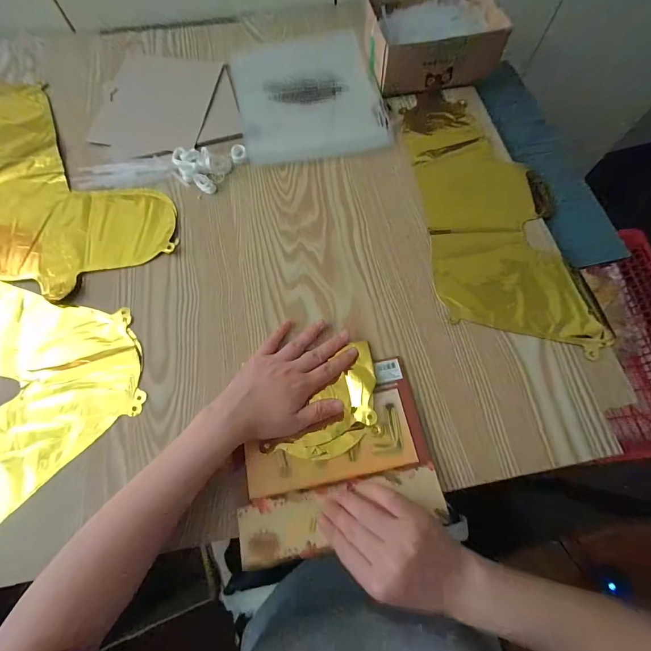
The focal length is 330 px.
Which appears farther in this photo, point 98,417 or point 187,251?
point 187,251

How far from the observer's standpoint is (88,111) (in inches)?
19.96

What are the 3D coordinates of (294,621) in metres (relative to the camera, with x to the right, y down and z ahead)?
(-0.030, 0.288, 0.322)

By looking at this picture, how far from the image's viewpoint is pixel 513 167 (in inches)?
18.39

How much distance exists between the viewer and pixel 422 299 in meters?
0.40

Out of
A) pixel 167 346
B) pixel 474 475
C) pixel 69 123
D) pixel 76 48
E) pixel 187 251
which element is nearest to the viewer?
pixel 474 475

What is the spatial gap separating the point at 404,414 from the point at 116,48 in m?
0.75

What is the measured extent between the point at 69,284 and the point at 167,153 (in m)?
0.23

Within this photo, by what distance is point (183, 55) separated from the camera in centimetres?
56.3

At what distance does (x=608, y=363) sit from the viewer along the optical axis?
36.2 centimetres

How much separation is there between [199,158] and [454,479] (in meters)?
0.51

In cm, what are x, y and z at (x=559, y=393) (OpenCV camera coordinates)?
(25.0, 7.3, 35.4)

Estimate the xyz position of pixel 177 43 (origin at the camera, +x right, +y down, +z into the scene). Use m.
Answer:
(-0.258, -0.491, 0.576)

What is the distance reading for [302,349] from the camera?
363 millimetres

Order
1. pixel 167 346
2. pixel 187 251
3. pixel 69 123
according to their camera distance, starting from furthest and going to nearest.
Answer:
pixel 69 123 → pixel 187 251 → pixel 167 346

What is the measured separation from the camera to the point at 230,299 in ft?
1.32

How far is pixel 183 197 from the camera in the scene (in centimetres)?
45.4

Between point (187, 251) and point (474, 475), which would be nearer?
point (474, 475)

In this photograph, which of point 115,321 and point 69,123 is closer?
point 115,321

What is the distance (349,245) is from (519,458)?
303 mm

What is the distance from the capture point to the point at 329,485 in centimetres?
32.3

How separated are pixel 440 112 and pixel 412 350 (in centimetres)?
38.7

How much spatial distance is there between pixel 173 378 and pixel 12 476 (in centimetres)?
17.8
